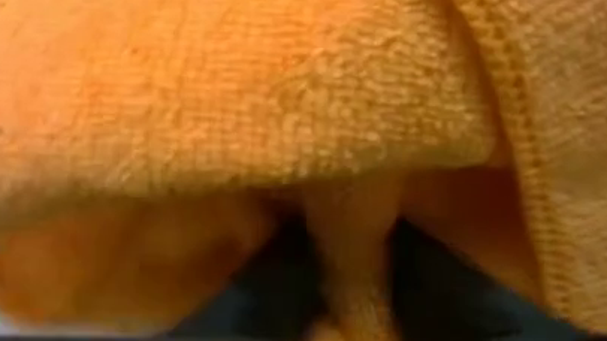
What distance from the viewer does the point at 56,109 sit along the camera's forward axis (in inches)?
3.27

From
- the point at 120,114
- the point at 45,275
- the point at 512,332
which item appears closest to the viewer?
the point at 512,332

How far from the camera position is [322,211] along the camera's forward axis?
0.295 ft

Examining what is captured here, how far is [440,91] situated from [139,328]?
0.083 metres

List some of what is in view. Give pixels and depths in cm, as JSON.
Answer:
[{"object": "yellow-orange towel", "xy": [350, 298], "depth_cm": 9.2}]

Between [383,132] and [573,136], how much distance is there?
0.034 metres

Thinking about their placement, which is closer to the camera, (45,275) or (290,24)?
(290,24)

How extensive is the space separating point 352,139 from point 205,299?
5.2 centimetres

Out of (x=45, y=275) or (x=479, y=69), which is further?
(x=45, y=275)

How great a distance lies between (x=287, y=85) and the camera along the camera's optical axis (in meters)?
0.078

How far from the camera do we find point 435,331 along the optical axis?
7.7cm

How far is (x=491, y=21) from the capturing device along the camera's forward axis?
0.075m

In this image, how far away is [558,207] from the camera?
8.6cm

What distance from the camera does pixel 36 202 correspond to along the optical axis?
86mm

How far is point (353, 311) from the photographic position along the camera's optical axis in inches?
3.65

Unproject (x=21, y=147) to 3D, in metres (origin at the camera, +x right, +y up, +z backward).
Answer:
(-0.048, 0.004, -0.083)

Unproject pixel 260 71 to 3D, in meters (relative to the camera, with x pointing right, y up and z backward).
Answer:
(-0.007, 0.016, -0.079)

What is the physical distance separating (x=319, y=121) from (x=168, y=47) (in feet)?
0.095
